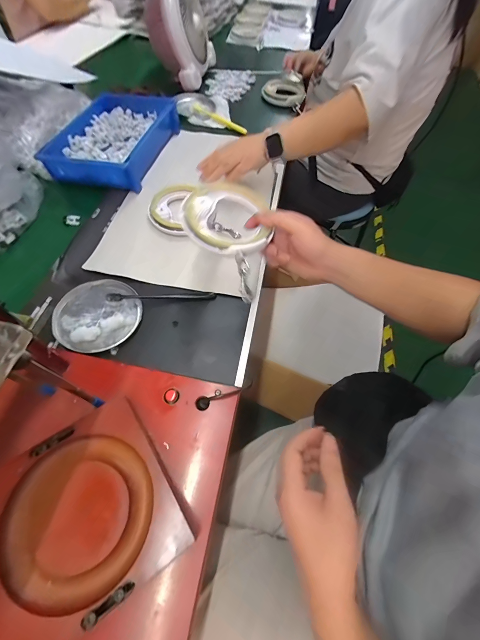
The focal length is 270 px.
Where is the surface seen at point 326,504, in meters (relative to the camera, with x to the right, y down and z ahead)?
(0.088, 0.189, 0.277)

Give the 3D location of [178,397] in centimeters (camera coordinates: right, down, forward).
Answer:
(-7.8, 9.8, 33.9)

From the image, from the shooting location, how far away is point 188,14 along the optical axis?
70.9 cm

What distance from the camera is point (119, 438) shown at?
0.940 ft

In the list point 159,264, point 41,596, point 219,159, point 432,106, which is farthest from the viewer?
point 432,106

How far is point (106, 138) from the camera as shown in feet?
2.095

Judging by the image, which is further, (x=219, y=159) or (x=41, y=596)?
(x=219, y=159)

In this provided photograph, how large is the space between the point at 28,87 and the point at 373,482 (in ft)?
3.249

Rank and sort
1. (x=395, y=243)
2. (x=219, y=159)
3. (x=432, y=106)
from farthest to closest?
(x=395, y=243)
(x=432, y=106)
(x=219, y=159)

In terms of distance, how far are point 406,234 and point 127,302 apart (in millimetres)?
1718

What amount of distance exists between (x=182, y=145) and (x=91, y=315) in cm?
55.4

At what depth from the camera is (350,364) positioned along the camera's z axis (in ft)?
2.420

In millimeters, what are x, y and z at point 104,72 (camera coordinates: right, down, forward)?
(-580, -1057, 1143)

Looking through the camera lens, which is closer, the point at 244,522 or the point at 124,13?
the point at 244,522

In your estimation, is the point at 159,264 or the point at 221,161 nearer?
the point at 159,264

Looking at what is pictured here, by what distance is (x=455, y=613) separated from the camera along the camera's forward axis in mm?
220

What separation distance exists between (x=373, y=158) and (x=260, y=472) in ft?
2.932

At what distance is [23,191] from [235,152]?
43.9cm

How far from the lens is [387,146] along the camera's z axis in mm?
787

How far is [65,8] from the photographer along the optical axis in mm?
1115

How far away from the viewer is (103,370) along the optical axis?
34.5 centimetres

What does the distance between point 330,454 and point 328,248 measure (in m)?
0.256

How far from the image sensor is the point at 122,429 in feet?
0.954
